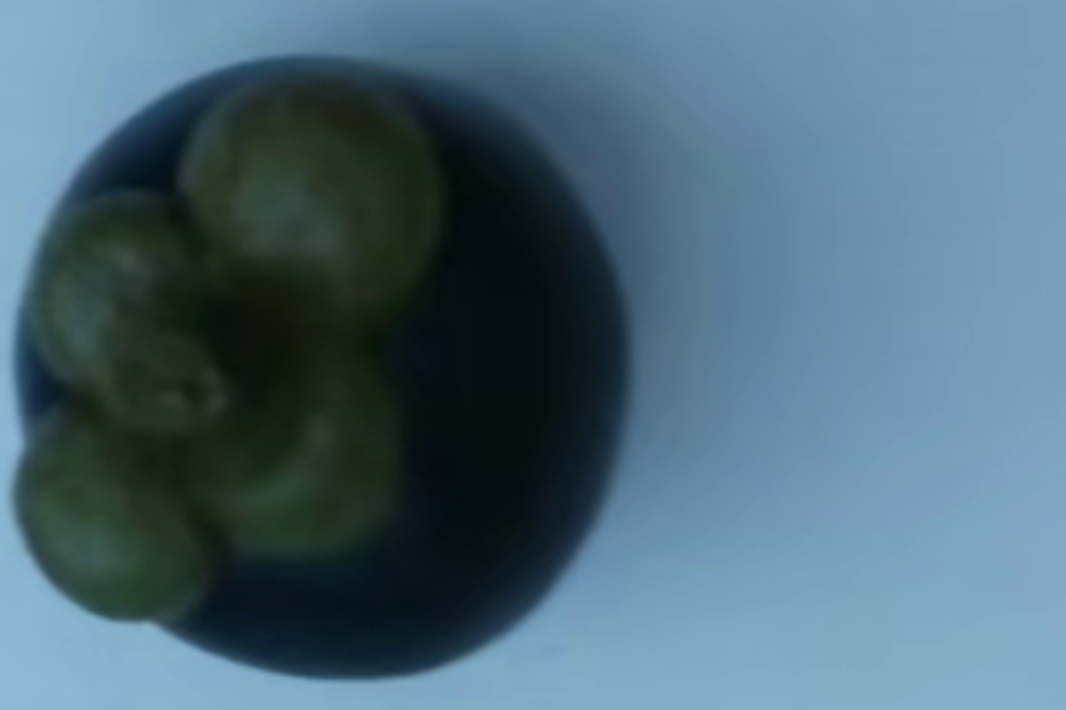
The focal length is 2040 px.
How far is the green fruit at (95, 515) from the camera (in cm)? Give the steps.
True span ~ 2.1 cm
Edges: (27, 447), (188, 608)
Span in pixels = sqrt((188 - 27)**2 + (608 - 447)**2) = 228 px
Distance = focal length * true span / span in pixels = 2040 * 2.1 / 228 = 18.8 cm
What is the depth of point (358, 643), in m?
0.192
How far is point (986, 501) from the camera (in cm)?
22.9
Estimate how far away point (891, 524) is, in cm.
23.1
